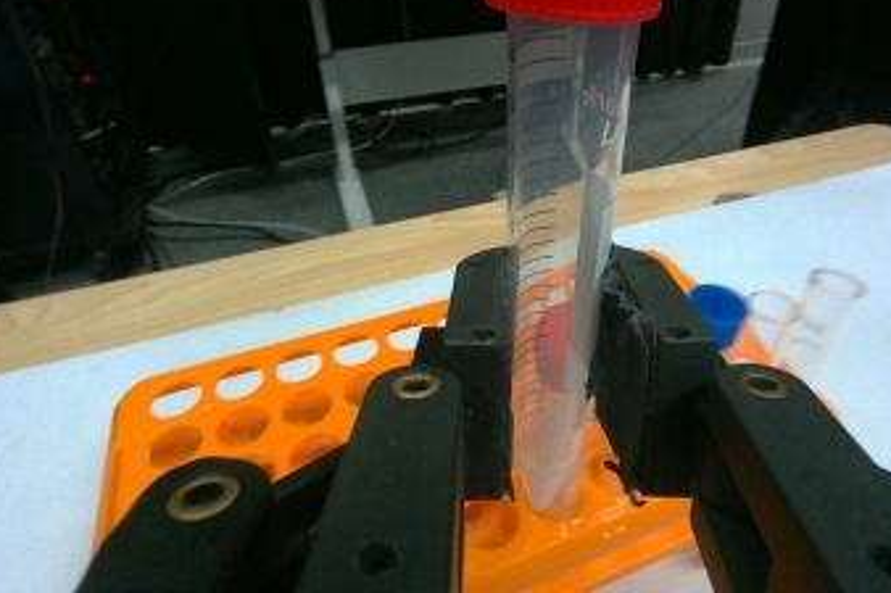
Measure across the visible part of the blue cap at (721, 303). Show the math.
Actual size ~ 1.5 cm
Endpoints: (709, 284), (738, 332)
Apparent size = sqrt((738 - 709)**2 + (332 - 284)**2) = 56 px
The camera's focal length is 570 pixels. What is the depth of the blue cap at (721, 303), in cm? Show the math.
Distance from the camera = focal length * actual size / apparent size = 570 * 1.5 / 56 = 15.3 cm
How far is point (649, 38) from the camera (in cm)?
224.4
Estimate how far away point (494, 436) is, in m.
0.078
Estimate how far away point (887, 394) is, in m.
0.274
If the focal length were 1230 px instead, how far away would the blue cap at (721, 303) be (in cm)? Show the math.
Distance from the camera = focal length * actual size / apparent size = 1230 * 1.5 / 56 = 32.9 cm
